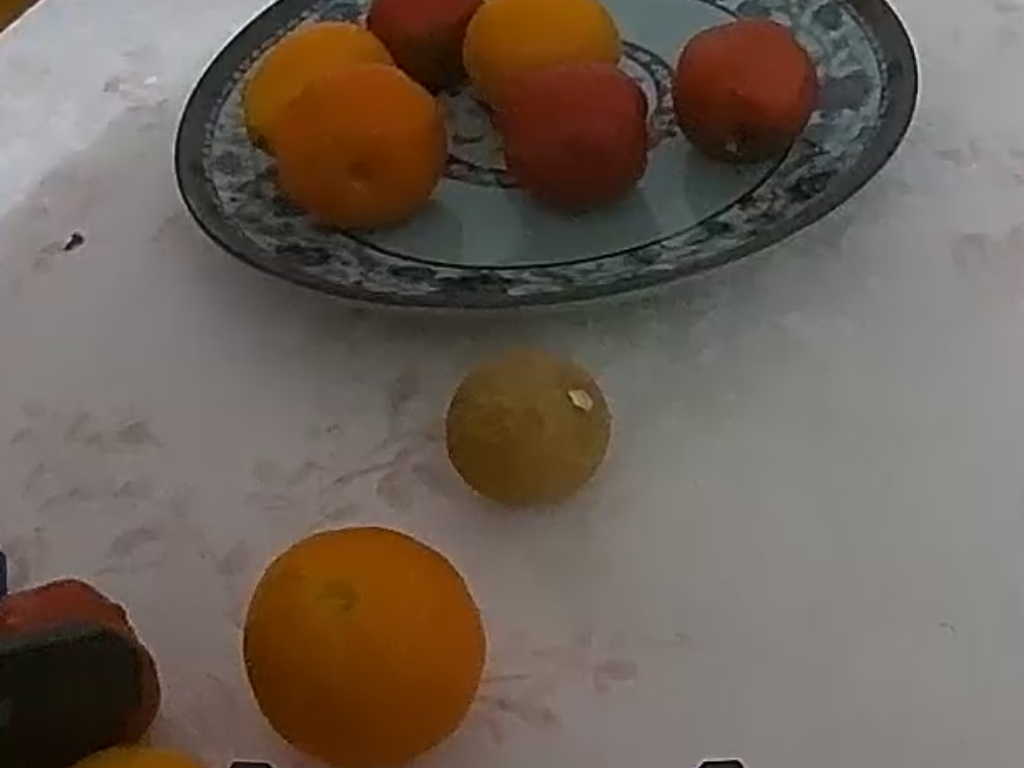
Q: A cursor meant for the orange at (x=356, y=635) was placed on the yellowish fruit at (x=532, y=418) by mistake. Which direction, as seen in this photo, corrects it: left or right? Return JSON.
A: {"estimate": "left"}
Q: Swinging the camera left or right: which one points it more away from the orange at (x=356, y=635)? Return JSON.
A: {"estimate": "right"}
